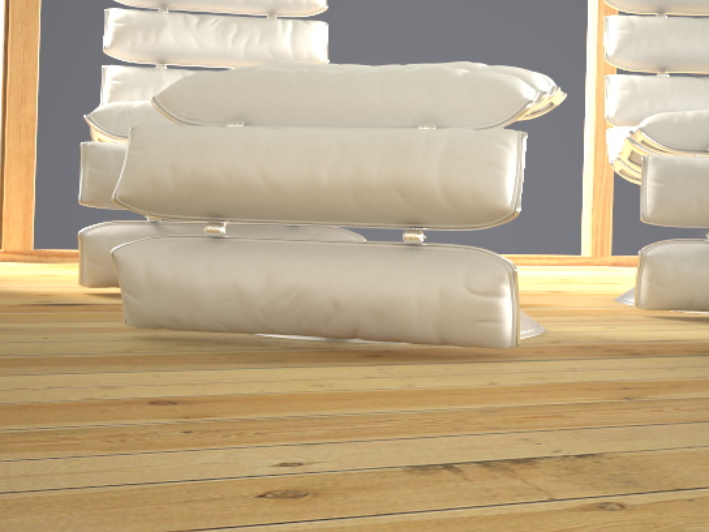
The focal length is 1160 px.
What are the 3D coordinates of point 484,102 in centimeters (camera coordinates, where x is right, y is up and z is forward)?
(18, 22, 157)

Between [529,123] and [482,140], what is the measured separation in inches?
93.7

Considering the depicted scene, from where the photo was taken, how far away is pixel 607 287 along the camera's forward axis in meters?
2.89

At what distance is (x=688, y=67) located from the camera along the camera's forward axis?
107 inches

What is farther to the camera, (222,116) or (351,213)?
(222,116)

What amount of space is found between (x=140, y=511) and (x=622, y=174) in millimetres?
1979

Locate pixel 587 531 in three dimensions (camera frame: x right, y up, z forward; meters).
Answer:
(0.15, -0.17, 0.73)

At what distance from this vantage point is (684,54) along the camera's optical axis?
8.81 feet

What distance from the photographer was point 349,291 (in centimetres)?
151

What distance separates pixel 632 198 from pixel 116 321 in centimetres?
251

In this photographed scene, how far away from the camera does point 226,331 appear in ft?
5.24

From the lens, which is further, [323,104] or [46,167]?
[46,167]

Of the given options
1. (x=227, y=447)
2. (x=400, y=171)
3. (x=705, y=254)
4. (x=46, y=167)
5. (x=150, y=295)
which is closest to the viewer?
(x=227, y=447)

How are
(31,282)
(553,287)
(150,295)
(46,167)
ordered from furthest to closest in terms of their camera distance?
(46,167) → (553,287) → (31,282) → (150,295)

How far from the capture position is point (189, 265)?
5.16 ft

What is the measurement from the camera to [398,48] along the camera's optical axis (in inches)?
143

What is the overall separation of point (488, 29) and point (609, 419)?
2788 millimetres

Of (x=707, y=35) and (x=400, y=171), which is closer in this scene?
(x=400, y=171)

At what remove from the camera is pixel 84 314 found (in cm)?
194

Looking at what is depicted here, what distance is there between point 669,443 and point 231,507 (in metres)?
0.42

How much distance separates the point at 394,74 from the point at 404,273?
1.02 ft

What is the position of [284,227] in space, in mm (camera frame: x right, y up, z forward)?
(-142, 80, 2375)

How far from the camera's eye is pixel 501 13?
3742mm
